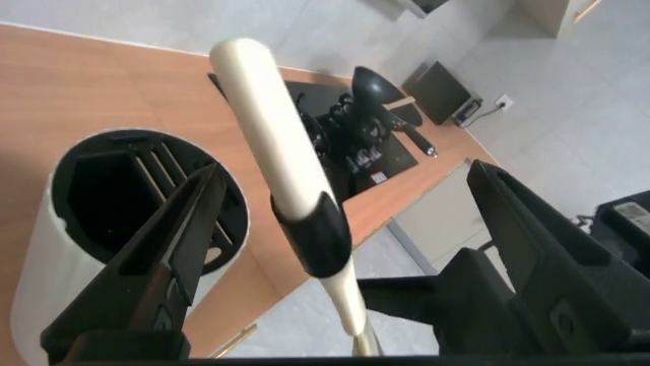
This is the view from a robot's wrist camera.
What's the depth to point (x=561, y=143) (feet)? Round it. 6 feet
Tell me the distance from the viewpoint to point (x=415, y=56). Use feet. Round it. 5 feet
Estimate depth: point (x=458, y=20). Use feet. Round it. 5 feet
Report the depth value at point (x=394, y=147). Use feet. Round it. 4 feet
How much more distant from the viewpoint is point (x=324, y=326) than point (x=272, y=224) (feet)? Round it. 3 feet
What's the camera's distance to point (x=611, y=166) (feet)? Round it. 5 feet
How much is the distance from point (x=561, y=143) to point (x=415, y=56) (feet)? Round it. 3 feet
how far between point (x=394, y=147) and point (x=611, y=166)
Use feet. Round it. 4 feet
